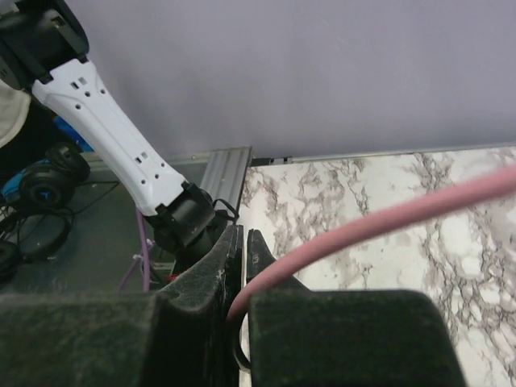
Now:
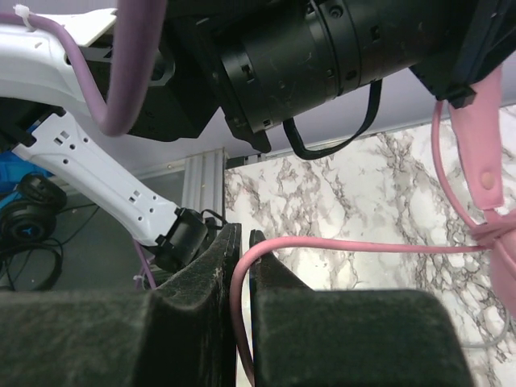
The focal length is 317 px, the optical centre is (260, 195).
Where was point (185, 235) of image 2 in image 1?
[190, 213]
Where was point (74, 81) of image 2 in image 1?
out of view
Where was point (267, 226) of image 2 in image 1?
[280, 227]
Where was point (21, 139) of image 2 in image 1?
[38, 74]
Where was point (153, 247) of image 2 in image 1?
[154, 219]
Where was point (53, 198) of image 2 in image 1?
[76, 168]
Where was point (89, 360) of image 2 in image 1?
on the gripper
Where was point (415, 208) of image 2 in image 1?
[447, 232]
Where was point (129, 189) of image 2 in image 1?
[137, 150]
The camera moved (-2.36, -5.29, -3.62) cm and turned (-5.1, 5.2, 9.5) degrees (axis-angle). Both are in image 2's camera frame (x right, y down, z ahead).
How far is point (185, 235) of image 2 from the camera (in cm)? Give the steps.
In image 1: (190, 213)
Lens distortion: small
Without the rotation = (190, 213) rotated by (5.1, -5.2, -9.5) degrees = (161, 199)
Parallax in y = 199 - 235 = -36 px
Pixels from centre = 199 - 195 = 4 px
Depth = (focal length · move down - pixels from centre · move ahead) / parallax = (317 · (-5.29) - 4 · (-3.62)) / (-36) = (-1676.93 - (-14.48)) / (-36) = -1662.45 / (-36) = 46.2 cm
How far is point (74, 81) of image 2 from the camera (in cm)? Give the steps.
In image 1: out of view, so can't triangulate
Estimated depth ≈ 18.8 cm
